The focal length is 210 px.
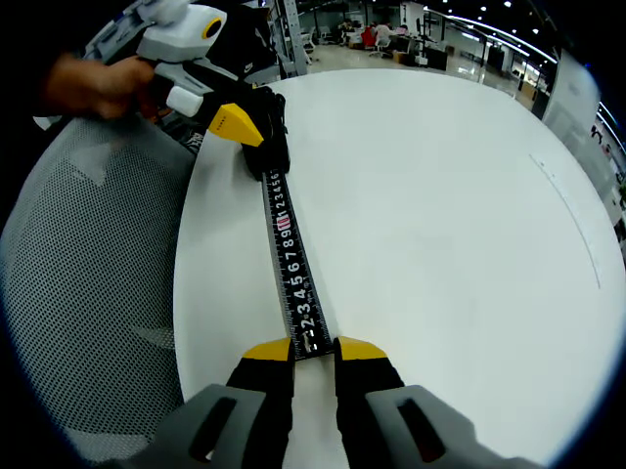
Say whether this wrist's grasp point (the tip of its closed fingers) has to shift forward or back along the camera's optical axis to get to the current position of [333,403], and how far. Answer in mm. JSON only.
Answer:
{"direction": "back", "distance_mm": 21}

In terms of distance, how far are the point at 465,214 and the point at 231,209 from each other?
0.234 m

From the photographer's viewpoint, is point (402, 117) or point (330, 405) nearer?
point (330, 405)

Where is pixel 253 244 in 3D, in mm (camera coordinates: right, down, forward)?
(-54, 2, 172)

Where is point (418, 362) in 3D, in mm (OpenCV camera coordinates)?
(69, 82, 112)

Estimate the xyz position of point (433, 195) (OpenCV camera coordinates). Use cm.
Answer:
(11.6, -4.6, 17.7)

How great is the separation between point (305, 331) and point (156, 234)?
211 mm

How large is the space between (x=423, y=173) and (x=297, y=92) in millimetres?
321

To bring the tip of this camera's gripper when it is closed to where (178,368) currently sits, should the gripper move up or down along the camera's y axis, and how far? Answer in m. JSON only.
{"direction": "down", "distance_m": 0.046}

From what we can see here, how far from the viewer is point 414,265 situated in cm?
14.7

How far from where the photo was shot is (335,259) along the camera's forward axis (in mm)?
157

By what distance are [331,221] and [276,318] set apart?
90mm

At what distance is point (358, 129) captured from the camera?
0.800ft

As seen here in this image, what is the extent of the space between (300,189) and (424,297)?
147 mm

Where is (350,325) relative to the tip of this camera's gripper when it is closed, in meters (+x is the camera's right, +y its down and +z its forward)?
(0.019, -0.005, 0.006)

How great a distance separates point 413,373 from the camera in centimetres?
10.8

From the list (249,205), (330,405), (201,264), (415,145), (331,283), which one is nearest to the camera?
(330,405)

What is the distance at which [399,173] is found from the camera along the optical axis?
7.70 inches

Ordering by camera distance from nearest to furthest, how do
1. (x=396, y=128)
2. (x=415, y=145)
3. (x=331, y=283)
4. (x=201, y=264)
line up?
(x=331, y=283) < (x=201, y=264) < (x=415, y=145) < (x=396, y=128)

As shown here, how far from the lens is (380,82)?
353 millimetres

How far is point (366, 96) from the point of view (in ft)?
1.004

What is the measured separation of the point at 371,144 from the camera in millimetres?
225

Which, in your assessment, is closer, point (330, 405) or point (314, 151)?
point (330, 405)

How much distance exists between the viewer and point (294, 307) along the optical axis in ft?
0.415

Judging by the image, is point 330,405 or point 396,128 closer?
point 330,405

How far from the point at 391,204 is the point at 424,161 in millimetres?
85

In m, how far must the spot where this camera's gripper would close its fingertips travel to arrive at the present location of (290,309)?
0.028
